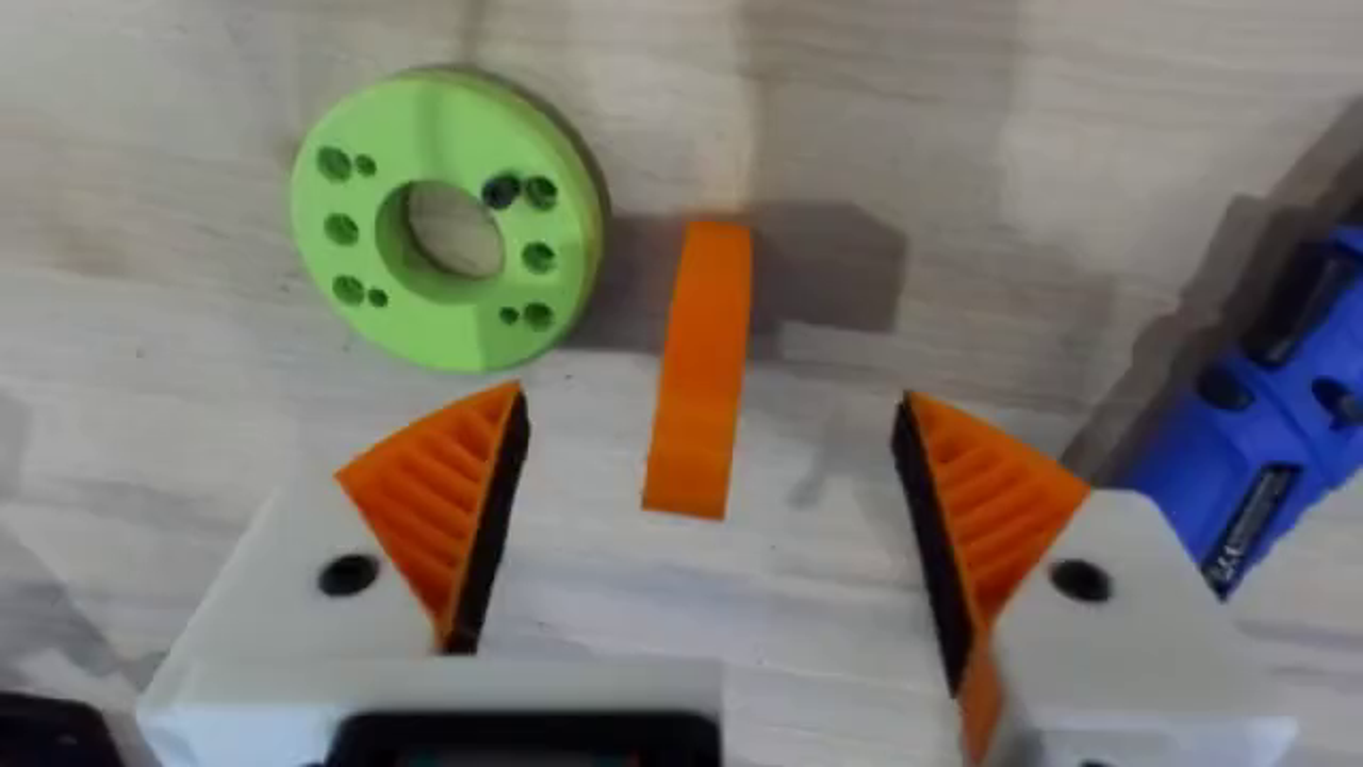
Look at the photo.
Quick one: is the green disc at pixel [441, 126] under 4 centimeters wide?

No

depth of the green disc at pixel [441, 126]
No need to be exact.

Looks like 21 centimeters.

